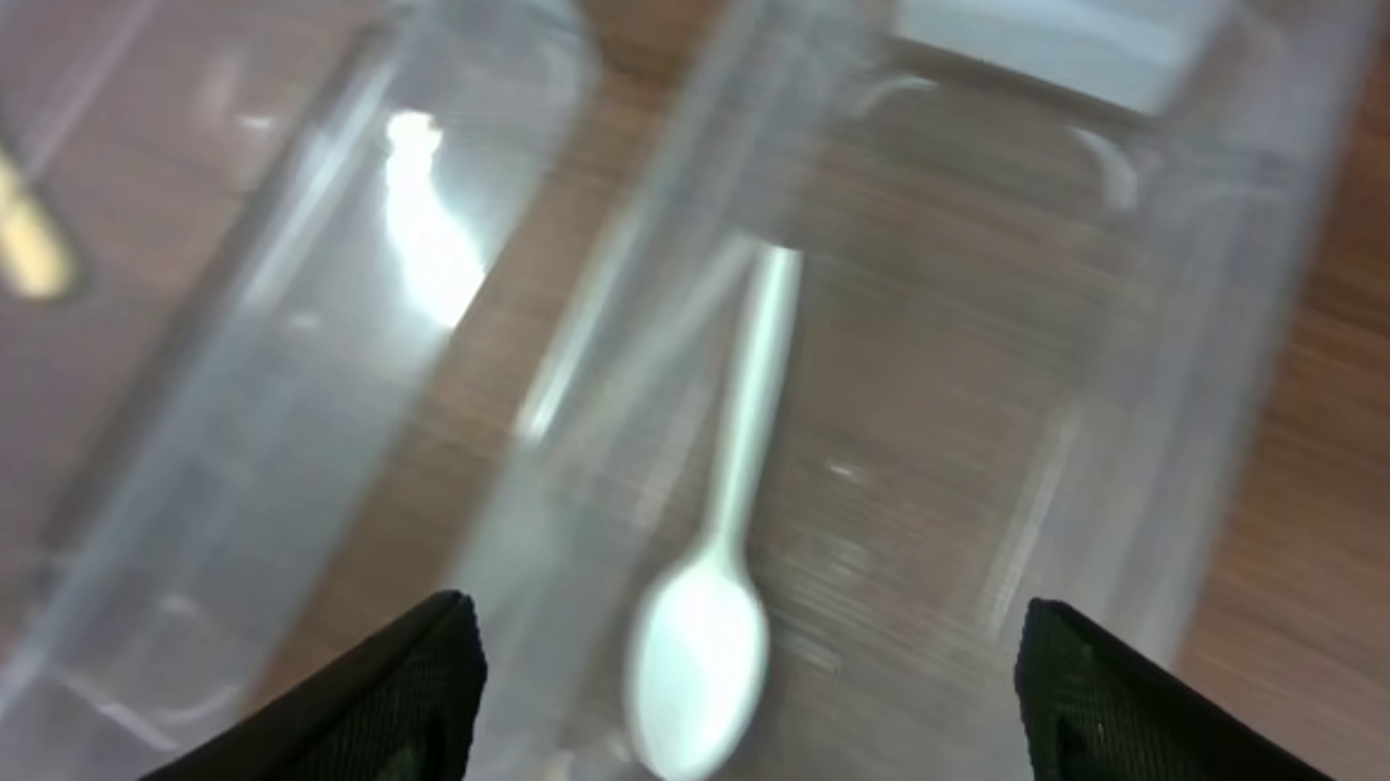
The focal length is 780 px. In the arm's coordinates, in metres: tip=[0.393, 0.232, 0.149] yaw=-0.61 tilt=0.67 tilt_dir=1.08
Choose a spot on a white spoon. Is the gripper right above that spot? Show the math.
White spoon: pixel (698, 629)
Spot straight below the gripper: (797, 575)
Offset right in the image ~ -0.030 m
Offset up in the image ~ -0.016 m
Image right, in the arm's axes = (cos(yaw), sin(yaw)) = (cos(-0.61), sin(-0.61)) = (0.820, -0.573)
Image up, in the arm's axes = (-sin(yaw), cos(yaw)) = (0.573, 0.820)
Move = offset right * image right + offset up * image up = -0.030 * (0.820, -0.573) + (-0.016) * (0.573, 0.820) = (-0.034, 0.004) m
Goal = tip + move = (0.393, 0.232) + (-0.034, 0.004) = (0.359, 0.236) m
Distance to move = sqrt((-0.034)**2 + 0.004**2) = 0.034 m
Lined up (within 0.02 m)? 0.034 >= 0.02, so no
